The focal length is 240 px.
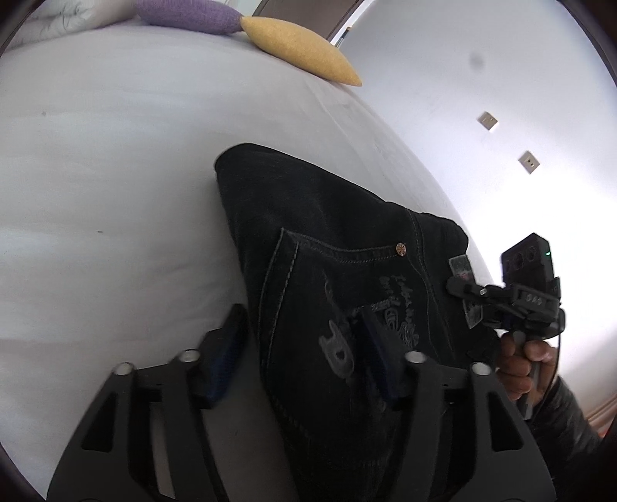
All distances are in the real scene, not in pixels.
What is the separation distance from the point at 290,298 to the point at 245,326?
0.027 m

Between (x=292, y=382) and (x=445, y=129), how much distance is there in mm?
1811

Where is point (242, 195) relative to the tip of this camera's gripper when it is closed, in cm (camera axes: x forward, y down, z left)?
(0.4, -6.7, 3.5)

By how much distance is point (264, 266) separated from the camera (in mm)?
111

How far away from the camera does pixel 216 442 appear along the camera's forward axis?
0.254ft

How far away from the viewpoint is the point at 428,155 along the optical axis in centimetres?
142.8

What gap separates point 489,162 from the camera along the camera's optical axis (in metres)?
1.090

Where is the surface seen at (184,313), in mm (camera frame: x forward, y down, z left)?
(103, 31, 58)

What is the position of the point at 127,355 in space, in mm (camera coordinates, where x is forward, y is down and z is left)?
(77, 46, 78)

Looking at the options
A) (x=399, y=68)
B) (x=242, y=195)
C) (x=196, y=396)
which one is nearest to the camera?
(x=196, y=396)

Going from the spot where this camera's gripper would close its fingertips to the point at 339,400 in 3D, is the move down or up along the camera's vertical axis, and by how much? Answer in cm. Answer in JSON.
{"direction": "down", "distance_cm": 2.9}

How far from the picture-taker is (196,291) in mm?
112

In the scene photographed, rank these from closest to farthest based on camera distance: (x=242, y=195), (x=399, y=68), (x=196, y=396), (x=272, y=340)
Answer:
(x=196, y=396) < (x=272, y=340) < (x=242, y=195) < (x=399, y=68)

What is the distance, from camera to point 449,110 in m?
1.253

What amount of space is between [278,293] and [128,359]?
78mm

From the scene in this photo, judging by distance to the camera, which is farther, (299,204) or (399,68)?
(399,68)

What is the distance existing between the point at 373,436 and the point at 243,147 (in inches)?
7.56

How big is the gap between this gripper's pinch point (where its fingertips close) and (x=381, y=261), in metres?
0.069

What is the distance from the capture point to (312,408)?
0.270 feet

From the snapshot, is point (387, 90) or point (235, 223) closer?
point (235, 223)

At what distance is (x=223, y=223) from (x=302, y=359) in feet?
0.311

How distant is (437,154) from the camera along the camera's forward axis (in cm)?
137.1

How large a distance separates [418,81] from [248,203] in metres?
2.126

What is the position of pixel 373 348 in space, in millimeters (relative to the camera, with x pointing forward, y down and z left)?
(89, 40, -29)

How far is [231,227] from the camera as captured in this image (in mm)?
131

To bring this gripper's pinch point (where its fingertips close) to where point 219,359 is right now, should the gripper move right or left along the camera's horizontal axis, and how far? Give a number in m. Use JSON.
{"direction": "left", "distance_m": 0.030}

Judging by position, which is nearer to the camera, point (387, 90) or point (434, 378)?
point (434, 378)
